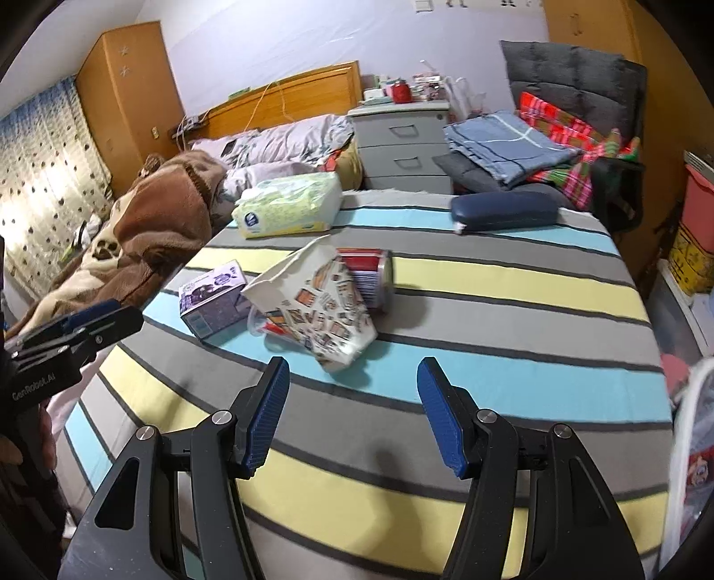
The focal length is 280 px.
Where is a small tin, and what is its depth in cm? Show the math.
Position in the image: (370, 267)
Edge pixels: (365, 248), (365, 304)
Size in pixels = 304 - 248 = 56 px
Real size ≈ 4.0 cm
Distance from the camera = focal length · real size / size in pixels = 280 · 4.0 / 56 = 20.0 cm
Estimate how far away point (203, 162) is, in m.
0.676
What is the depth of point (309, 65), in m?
1.088
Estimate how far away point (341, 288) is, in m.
0.179
